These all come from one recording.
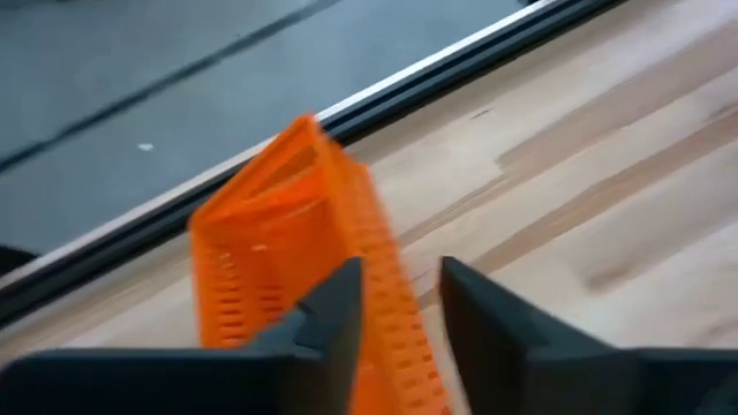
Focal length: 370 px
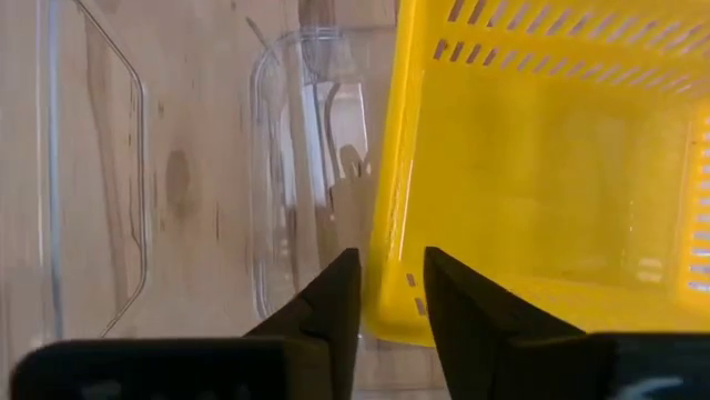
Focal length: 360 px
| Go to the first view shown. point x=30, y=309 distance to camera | 29 cm. |
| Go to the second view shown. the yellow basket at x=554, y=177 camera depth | 15 cm. |
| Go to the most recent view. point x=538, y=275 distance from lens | 15 cm. |
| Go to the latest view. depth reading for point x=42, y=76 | 16 cm. |
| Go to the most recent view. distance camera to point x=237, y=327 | 16 cm. |
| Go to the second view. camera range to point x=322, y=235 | 16 cm. |
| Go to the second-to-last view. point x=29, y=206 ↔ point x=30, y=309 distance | 122 cm. |
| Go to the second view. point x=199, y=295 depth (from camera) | 16 cm. |
